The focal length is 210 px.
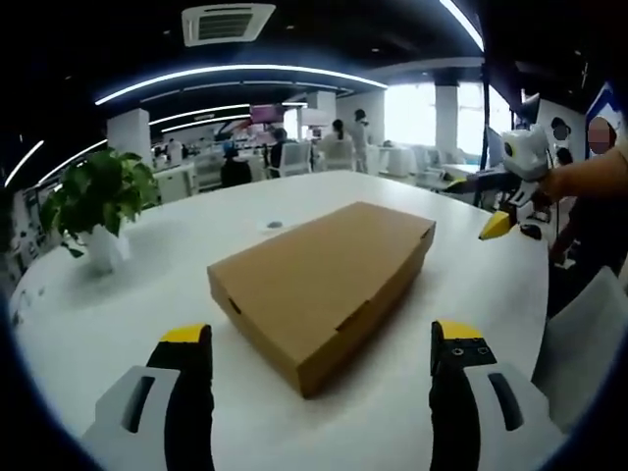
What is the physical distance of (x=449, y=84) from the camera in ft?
10.643

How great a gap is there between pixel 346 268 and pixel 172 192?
3050 millimetres

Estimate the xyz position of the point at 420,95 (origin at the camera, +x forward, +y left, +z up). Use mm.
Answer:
(3917, -2473, 3461)

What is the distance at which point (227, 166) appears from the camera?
2.364 meters

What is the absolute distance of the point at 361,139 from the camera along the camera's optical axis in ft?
10.473

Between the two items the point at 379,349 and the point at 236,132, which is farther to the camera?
the point at 236,132

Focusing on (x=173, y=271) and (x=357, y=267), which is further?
(x=173, y=271)

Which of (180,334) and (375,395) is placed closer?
(180,334)

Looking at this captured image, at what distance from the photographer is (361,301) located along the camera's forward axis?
0.531ft

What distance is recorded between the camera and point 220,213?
625 millimetres

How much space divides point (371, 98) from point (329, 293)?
6.443 metres

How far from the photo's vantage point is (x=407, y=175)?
14.969ft

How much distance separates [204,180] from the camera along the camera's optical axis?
2.629m

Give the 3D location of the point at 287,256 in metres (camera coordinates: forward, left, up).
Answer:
(0.224, 0.037, -0.025)

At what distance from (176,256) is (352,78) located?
546.6 cm

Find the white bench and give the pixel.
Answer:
(137, 324)

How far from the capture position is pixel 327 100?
18.225 ft

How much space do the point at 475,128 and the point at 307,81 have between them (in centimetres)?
442.9

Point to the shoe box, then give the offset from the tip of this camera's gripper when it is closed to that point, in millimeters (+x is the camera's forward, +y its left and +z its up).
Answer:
[324,280], offset (64, -5, 8)
